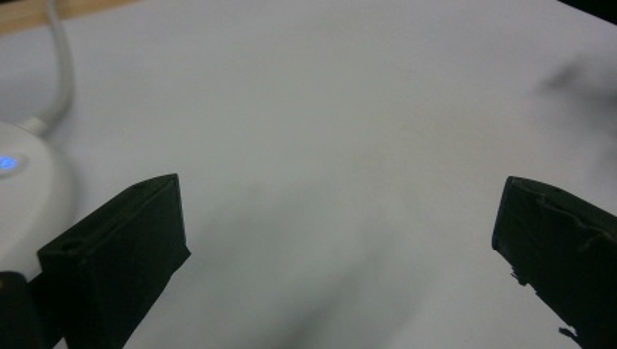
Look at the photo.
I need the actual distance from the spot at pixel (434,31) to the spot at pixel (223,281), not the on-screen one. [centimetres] 35.0 cm
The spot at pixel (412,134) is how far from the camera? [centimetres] 25.8 cm
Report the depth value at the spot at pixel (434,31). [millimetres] 361 mm
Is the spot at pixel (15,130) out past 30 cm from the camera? no
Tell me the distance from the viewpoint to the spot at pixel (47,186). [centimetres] 17.5 cm
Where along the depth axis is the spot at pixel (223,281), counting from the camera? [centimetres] 17.3 cm
